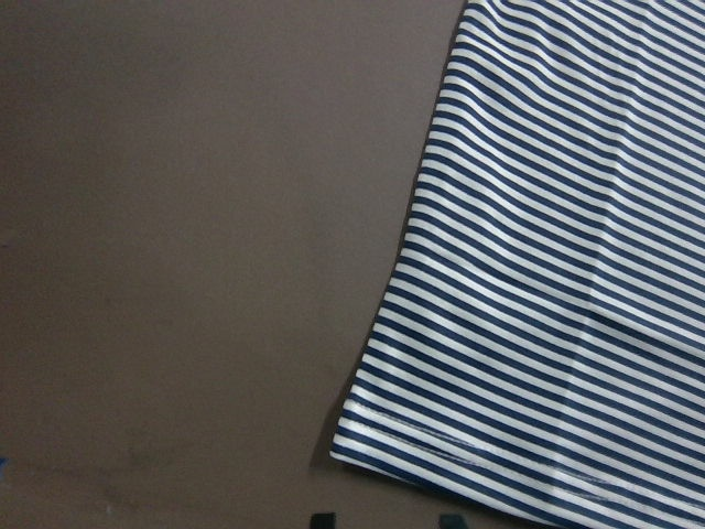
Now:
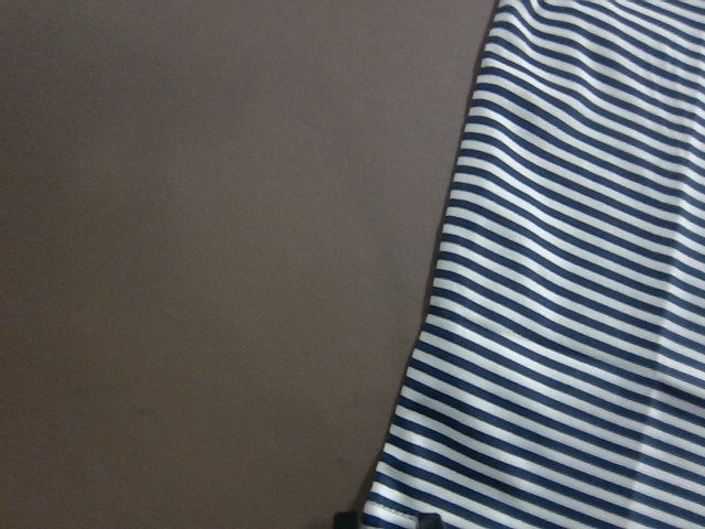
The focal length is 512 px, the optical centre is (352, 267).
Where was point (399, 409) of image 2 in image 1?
[376, 326]
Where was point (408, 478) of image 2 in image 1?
[381, 382]
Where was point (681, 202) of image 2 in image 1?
[616, 164]
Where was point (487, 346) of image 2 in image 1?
[451, 275]
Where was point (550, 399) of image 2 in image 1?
[500, 321]
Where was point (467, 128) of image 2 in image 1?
[442, 93]
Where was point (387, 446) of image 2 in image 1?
[365, 356]
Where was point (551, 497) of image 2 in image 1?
[498, 400]
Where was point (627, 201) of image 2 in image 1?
[572, 161]
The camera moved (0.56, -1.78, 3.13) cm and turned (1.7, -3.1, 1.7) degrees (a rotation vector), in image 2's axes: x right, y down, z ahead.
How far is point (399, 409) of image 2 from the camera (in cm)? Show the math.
Match in image 1: (376, 326)
Lens distortion: small
Without the rotation = (376, 326) rotated by (-1.7, 3.1, -1.7) degrees = (406, 341)
Disparity in y = 341 - 409 = -68 px
Pixels from centre = 341 - 267 = 74 px
Depth = (focal length · move down - pixels from centre · move ahead) / disparity = (512 · (-1.78) - 74 · 3.13) / (-68) = (-911.36 - 231.62) / (-68) = -1142.98 / (-68) = 16.8 cm
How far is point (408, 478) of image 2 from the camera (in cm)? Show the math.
Match in image 1: (381, 382)
Lens distortion: small
Without the rotation = (381, 382) rotated by (-1.7, 3.1, -1.7) degrees = (413, 397)
Disparity in y = 397 - 478 = -81 px
Pixels from centre = 397 - 267 = 130 px
Depth = (focal length · move down - pixels from centre · move ahead) / disparity = (512 · (-1.78) - 130 · 3.13) / (-81) = (-911.36 - 406.9) / (-81) = -1318.26 / (-81) = 16.3 cm
